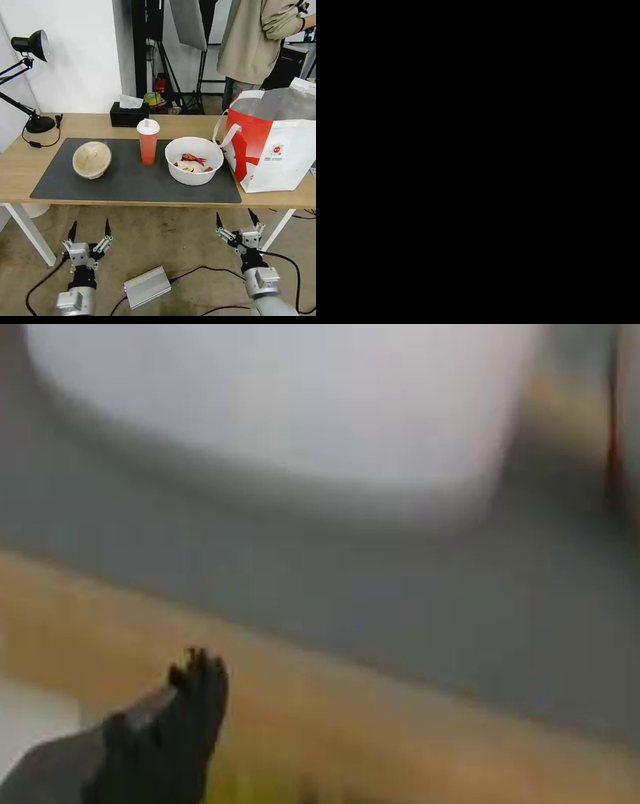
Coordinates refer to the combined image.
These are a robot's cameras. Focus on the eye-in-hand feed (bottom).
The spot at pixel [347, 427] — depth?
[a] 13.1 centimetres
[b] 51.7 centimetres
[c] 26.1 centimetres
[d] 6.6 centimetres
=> c
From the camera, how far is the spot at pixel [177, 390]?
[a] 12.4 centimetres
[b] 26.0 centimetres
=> b
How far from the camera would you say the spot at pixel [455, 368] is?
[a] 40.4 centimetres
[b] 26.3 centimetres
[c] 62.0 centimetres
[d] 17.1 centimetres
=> b
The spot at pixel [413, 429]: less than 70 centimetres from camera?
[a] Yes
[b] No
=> a
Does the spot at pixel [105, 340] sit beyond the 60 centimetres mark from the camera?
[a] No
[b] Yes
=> a
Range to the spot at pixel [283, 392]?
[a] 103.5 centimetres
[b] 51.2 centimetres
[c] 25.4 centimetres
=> c
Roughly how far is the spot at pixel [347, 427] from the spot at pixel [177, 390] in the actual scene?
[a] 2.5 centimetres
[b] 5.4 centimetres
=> b
